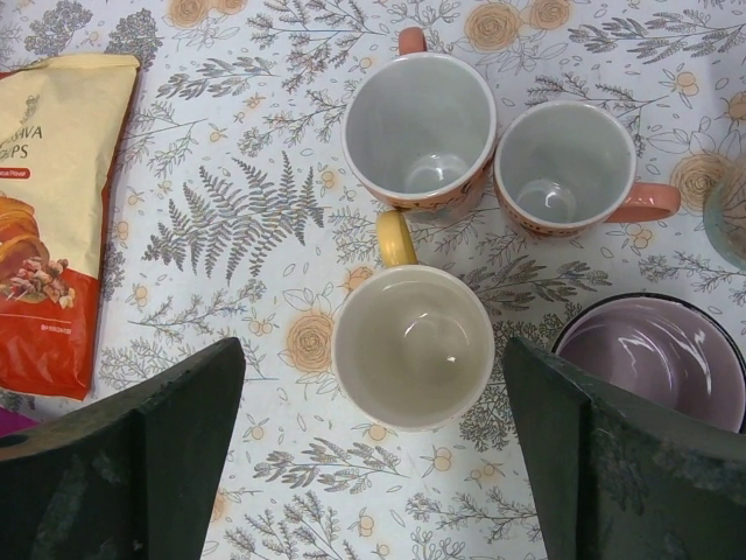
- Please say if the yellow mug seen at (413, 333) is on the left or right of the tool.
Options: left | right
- right
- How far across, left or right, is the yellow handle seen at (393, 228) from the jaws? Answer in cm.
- Right by 1.0cm.
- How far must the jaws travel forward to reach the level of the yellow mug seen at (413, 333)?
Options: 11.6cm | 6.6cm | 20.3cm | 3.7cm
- 11.6cm
